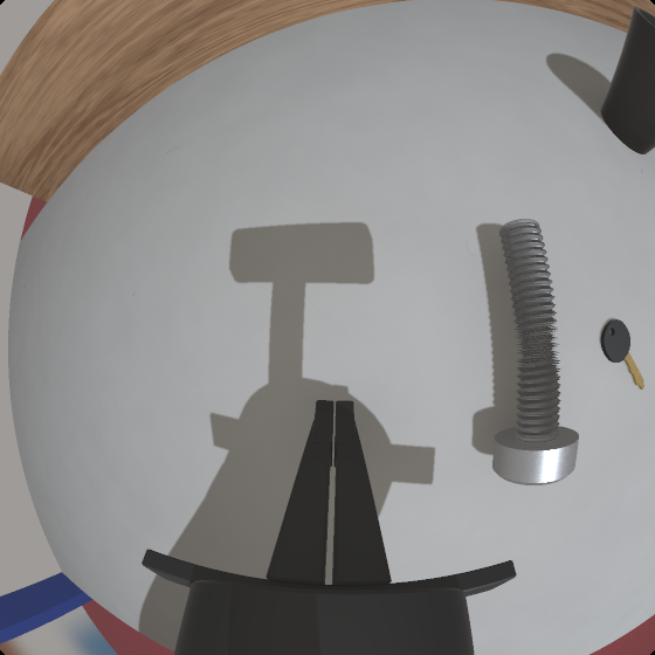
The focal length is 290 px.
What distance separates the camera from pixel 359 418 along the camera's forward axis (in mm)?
128

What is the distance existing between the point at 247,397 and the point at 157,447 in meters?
0.087

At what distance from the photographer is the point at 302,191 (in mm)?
149

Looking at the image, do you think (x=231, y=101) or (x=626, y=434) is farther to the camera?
(x=231, y=101)

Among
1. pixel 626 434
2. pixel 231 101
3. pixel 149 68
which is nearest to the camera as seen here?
pixel 626 434

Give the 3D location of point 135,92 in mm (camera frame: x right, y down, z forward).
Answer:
(-317, -387, 280)

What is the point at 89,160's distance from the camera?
24.8 centimetres

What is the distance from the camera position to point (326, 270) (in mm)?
140

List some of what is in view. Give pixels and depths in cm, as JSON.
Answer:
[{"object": "key", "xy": [620, 347], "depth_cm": 9.2}, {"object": "bolt", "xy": [538, 399], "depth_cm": 8.5}]

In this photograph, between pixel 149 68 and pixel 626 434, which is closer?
pixel 626 434

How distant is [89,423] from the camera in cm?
18.5

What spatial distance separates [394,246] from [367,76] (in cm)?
14.1

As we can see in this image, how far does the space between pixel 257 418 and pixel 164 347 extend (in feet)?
0.262

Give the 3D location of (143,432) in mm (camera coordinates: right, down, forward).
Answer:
(-130, 74, 164)

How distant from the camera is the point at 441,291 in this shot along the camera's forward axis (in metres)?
0.124

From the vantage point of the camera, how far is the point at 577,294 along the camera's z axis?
0.105 m

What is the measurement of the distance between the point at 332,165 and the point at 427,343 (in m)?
0.110

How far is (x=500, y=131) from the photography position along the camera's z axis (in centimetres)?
12.1
